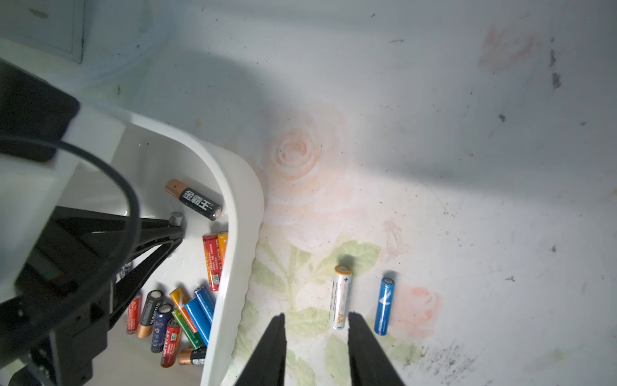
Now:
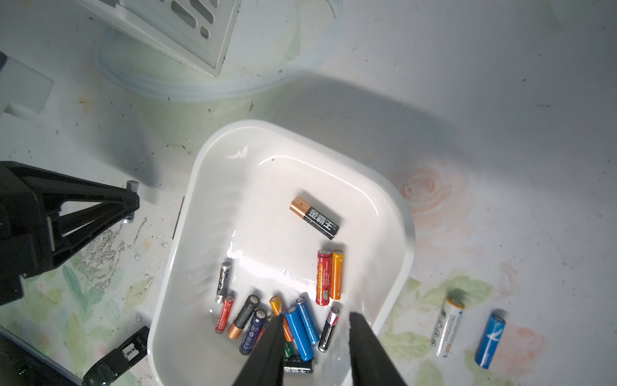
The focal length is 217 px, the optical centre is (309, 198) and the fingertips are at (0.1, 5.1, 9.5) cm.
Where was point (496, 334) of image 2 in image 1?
[386, 297]
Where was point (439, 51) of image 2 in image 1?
out of view
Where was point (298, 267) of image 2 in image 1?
[192, 254]
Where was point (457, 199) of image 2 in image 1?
[330, 159]
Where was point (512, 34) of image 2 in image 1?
out of view
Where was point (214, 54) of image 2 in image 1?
[65, 38]
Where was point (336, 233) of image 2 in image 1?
[214, 212]
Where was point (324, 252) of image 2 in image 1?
[209, 234]
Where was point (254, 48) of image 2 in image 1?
[110, 25]
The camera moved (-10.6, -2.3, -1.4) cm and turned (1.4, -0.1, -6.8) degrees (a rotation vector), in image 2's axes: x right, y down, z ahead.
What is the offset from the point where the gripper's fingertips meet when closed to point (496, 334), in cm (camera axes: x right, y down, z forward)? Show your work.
Same point in image 1: (386, 297)
Lens distortion: small
Without the rotation = (386, 297) rotated by (-1.4, 0.1, 6.8) degrees = (375, 312)
Shift in x = 375 - 496 = -121 px
Pixels from centre = 375 - 309 = 66 px
Depth = (focal length * move right - pixels from centre * move ahead) / shift = (217 * (-10.6) - 66 * (-1.4)) / (-121) = (-2300.2 - (-92.4)) / (-121) = -2207.8 / (-121) = 18.2 cm
Right of the camera ~ 15.7 cm
Down from the camera ~ 10.6 cm
Offset = (right, down, depth) - fingertips = (15.7, 10.6, 18.2) - (0.1, 5.1, 9.5) = (15.6, 5.5, 8.7) cm
Between the fingers? no
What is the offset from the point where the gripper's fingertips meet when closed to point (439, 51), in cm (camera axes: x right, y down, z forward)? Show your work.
Same point in image 1: out of view, so can't triangulate
Depth by eye ~ 17.6 cm
Right of the camera ~ 10.5 cm
Down from the camera ~ -11.1 cm
Offset = (right, down, depth) - fingertips = (10.5, -11.1, 17.6) - (0.1, 5.1, 9.5) = (10.4, -16.2, 8.1) cm
Between the fingers? no
